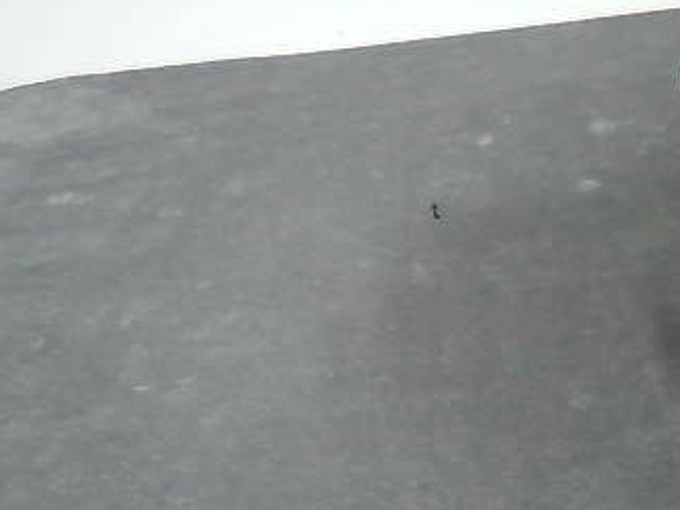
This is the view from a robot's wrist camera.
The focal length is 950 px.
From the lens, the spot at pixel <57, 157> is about 0.623m away.
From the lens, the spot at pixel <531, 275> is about 0.405m away.
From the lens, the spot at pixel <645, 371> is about 0.333m away.
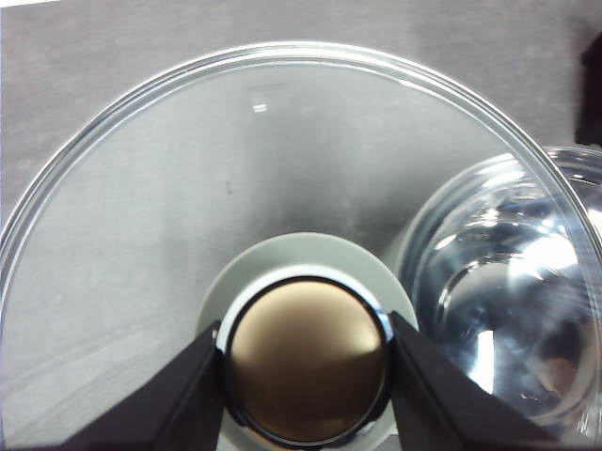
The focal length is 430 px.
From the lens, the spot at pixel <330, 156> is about 0.459m away.
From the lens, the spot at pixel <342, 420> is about 0.093m away.
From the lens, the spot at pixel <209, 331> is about 0.103m away.
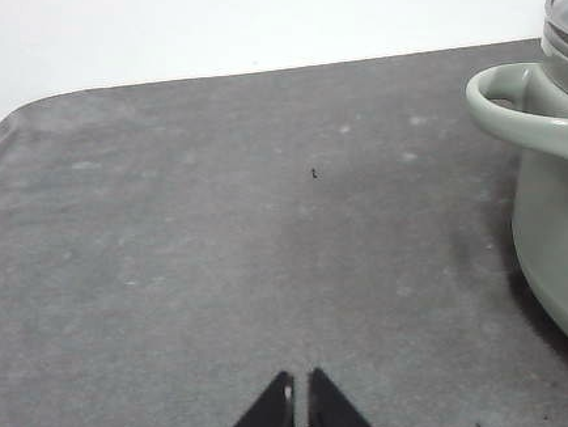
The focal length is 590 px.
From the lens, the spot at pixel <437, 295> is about 0.322m away.
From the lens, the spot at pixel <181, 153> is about 0.546m away.
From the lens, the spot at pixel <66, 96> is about 0.749m away.
